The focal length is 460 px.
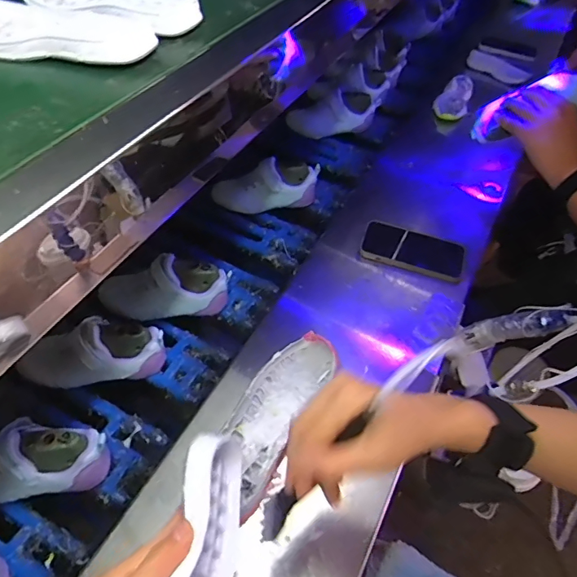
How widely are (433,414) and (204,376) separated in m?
0.36

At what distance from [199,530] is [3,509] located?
0.33 meters

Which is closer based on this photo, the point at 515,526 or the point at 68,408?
the point at 68,408

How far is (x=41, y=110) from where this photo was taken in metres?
0.36

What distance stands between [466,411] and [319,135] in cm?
78.7

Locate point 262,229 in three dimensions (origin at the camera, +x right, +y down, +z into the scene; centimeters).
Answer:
(-4.8, -10.6, 83.2)

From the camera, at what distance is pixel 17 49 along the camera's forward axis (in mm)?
407

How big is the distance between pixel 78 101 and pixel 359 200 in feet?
2.25

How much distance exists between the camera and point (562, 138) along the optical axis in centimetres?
65.4

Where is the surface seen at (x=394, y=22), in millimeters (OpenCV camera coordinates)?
(275, -694, 1208)

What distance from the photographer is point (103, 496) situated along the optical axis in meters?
0.53

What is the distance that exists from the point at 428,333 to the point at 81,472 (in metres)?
0.48

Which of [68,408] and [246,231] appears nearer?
[68,408]

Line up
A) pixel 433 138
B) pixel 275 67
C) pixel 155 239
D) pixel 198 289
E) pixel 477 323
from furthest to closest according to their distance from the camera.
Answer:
pixel 433 138, pixel 275 67, pixel 155 239, pixel 198 289, pixel 477 323

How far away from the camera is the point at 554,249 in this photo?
0.91 meters

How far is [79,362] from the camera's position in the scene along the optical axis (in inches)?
23.15

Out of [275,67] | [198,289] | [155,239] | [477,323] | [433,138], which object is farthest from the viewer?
[433,138]

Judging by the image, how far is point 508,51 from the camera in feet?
3.59

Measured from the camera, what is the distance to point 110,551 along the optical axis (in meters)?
0.47

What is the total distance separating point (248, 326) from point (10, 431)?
1.070 ft

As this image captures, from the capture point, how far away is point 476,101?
1.11m

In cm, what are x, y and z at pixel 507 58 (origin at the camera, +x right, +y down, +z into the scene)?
(52.2, -54.9, 110.6)

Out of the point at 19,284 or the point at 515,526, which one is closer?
the point at 19,284
